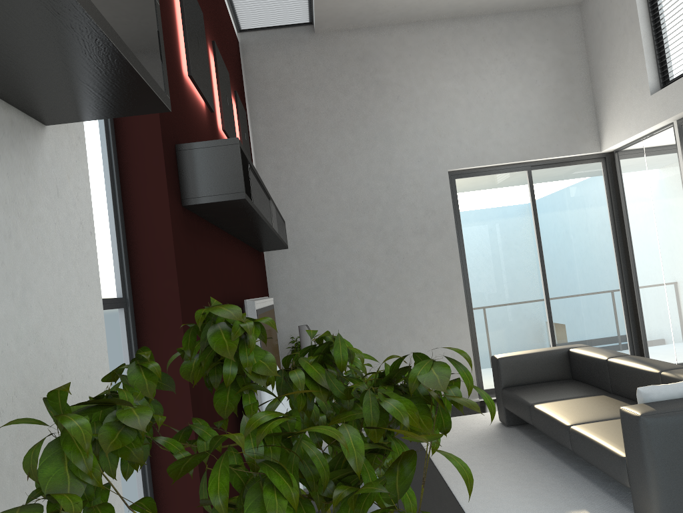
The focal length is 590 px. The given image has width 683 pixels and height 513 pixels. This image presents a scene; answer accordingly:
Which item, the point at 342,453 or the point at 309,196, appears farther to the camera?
the point at 309,196

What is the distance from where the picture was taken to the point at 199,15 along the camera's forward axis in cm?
379

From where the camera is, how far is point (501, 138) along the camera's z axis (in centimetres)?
699

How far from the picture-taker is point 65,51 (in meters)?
1.06

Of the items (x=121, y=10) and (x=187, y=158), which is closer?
(x=121, y=10)

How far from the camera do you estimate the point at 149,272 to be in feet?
8.42

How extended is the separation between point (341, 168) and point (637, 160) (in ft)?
10.8

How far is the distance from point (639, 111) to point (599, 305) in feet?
7.49

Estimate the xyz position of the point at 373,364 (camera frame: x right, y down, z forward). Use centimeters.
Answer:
(36, 124, 680)

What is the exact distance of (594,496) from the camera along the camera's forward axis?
12.1 feet

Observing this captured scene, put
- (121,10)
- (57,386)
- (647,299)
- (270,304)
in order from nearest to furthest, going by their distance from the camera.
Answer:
(121,10)
(57,386)
(270,304)
(647,299)

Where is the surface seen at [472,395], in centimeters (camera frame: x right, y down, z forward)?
(151, 159, 681)

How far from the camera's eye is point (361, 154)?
22.7 feet

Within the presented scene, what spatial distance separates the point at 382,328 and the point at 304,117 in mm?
2612

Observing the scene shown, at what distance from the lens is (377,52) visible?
6998 millimetres

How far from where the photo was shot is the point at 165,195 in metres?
2.59

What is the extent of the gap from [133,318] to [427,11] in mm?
5572

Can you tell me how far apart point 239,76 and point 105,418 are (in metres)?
6.08

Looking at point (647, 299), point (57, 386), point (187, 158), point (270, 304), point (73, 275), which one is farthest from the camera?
point (647, 299)

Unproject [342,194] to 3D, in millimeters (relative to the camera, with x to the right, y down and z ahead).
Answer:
(12, -727, 6892)

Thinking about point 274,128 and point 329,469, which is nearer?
point 329,469

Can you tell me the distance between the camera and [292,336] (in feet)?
22.3

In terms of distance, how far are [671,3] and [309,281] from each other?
460 cm
